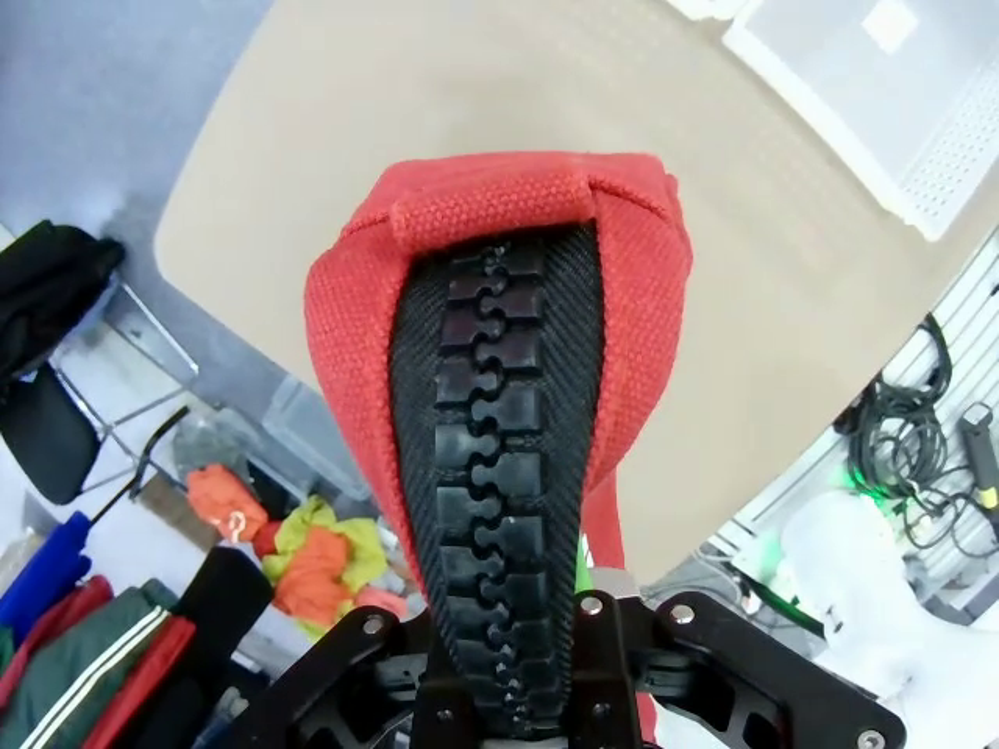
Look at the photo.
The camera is 427 millimeters above the table.
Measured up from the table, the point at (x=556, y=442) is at 366 millimeters.
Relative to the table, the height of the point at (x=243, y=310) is 0 millimeters.
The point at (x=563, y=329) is 356 millimeters above the table.
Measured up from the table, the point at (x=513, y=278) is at 352 millimeters.
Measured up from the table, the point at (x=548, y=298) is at 354 millimeters.
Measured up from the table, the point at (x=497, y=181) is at 342 millimeters.
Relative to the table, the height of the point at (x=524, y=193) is 343 millimeters.
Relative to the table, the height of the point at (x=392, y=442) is 360 millimeters.
